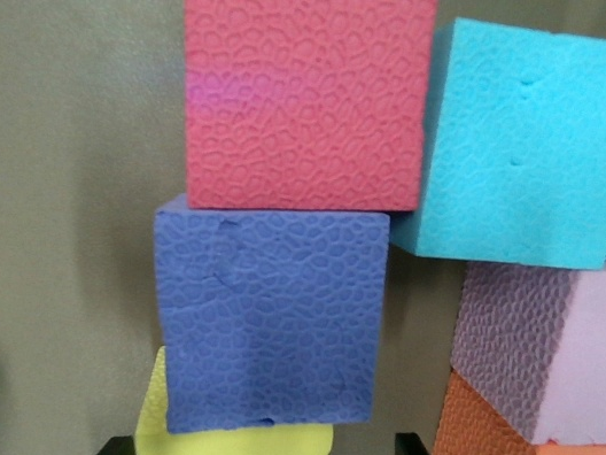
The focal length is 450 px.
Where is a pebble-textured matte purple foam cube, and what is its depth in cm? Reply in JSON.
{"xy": [271, 293], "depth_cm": 11.0}
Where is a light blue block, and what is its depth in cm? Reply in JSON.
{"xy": [536, 117], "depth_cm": 11.1}
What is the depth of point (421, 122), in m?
0.113
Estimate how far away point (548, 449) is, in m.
0.145
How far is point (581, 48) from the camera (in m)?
0.107
